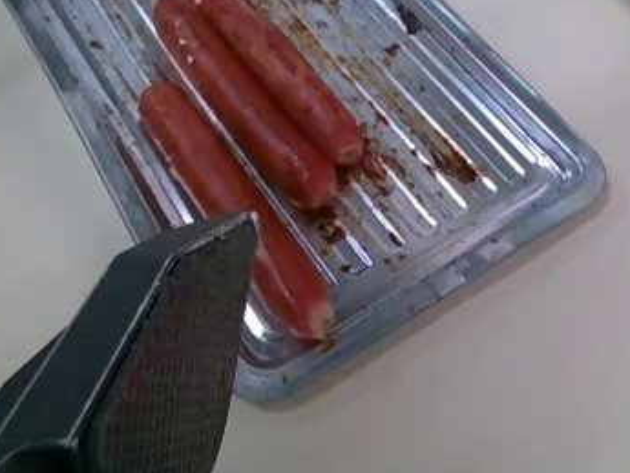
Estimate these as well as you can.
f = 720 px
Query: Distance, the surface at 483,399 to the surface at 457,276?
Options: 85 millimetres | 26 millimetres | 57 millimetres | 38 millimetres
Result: 38 millimetres
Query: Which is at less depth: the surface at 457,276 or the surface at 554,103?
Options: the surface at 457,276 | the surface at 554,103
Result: the surface at 457,276
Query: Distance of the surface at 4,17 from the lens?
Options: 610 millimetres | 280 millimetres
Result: 280 millimetres
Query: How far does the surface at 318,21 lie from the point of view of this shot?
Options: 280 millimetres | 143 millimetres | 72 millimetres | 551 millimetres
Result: 280 millimetres
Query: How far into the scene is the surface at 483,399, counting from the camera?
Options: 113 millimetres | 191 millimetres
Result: 191 millimetres
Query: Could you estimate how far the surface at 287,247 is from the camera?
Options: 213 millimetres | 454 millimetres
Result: 213 millimetres
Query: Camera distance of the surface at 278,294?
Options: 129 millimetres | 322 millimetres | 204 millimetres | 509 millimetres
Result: 204 millimetres
